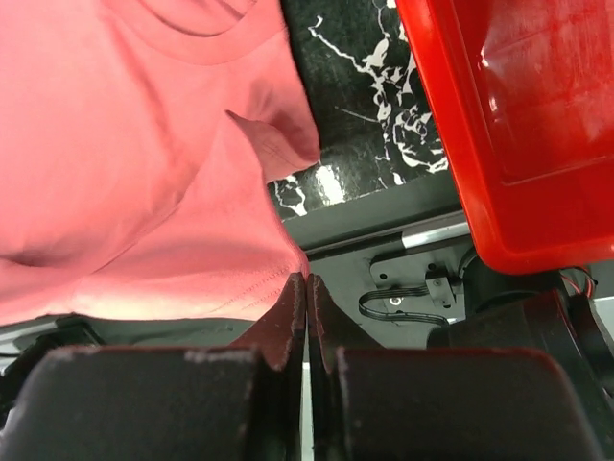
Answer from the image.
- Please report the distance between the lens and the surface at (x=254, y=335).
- The camera is 3.4 inches from the surface at (x=254, y=335).
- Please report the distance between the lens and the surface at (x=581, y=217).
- The camera is 8.4 inches from the surface at (x=581, y=217).
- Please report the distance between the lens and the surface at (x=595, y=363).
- The camera is 6.2 inches from the surface at (x=595, y=363).
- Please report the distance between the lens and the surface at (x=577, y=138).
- The camera is 8.8 inches from the surface at (x=577, y=138).
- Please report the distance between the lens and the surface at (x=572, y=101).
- The camera is 8.5 inches from the surface at (x=572, y=101).
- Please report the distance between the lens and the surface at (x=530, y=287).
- The camera is 8.7 inches from the surface at (x=530, y=287).
